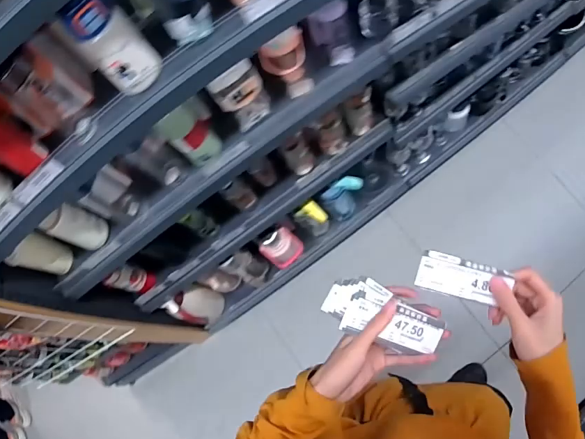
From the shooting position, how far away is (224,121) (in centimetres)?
81.5

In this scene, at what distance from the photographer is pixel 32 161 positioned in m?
0.560

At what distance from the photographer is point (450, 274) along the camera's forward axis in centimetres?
41.1

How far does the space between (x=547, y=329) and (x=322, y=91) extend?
62.3cm

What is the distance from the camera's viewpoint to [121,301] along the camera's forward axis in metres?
1.157

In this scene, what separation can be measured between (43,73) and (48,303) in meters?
0.786

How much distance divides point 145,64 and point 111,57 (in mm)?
58

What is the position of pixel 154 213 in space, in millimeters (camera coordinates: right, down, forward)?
(-284, -6, 852)

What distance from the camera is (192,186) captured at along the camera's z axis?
852 mm

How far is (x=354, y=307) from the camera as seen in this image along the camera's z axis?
0.415 meters

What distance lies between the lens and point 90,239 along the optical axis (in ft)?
2.734

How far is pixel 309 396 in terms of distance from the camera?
0.402 meters

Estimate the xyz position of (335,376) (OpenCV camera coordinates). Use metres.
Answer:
(0.038, 0.154, 0.398)

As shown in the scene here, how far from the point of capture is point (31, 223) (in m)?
0.629

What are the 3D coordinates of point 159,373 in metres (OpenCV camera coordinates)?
(-0.581, 0.672, 1.701)
